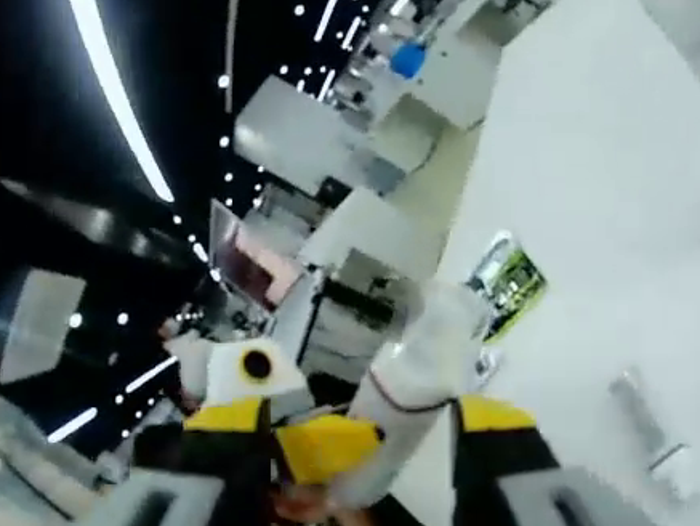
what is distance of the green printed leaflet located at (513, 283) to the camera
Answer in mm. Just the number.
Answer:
387
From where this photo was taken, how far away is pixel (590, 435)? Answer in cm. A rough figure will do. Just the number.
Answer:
19
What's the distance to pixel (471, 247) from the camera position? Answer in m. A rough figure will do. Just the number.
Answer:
0.53
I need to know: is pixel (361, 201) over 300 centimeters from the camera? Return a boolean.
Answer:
False
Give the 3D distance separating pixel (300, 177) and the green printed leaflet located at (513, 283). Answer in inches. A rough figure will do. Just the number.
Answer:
189
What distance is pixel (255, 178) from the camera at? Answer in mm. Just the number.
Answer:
5601
